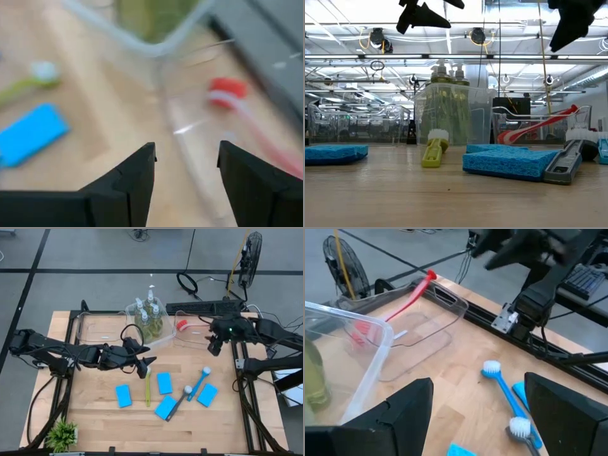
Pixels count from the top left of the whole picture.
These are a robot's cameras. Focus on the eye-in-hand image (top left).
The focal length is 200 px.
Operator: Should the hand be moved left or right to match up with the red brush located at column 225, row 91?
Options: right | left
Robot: right
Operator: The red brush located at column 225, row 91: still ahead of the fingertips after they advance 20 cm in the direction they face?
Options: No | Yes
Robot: Yes
